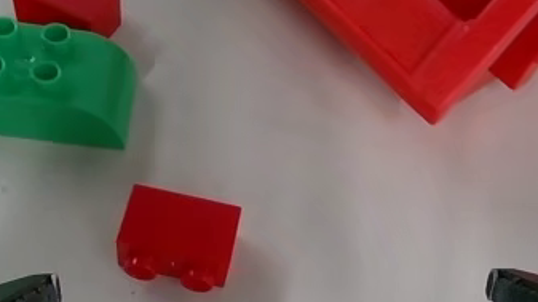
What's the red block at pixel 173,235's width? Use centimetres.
3.2 cm
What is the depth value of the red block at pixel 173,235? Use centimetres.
17.5 cm
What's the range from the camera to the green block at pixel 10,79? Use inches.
7.4 in
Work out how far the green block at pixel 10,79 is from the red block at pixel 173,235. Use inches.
2.7 in
